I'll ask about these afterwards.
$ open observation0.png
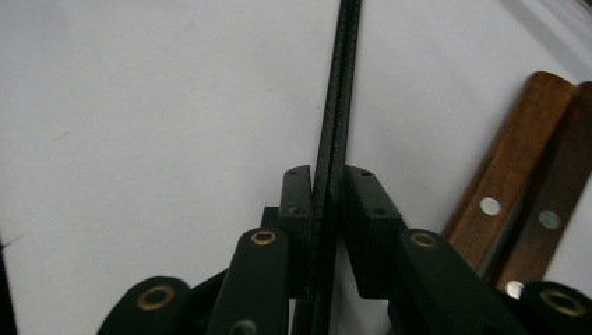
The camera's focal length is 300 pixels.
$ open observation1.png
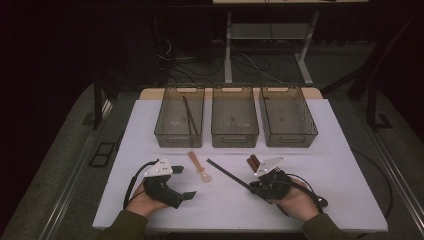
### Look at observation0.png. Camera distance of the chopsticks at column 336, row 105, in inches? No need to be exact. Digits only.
5

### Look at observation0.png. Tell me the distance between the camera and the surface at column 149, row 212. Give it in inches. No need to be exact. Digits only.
5

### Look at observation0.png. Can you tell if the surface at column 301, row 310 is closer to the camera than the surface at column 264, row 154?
yes

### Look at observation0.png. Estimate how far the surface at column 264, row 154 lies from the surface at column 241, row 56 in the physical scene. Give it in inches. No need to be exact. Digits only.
2

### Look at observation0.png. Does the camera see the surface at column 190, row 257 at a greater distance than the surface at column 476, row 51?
no

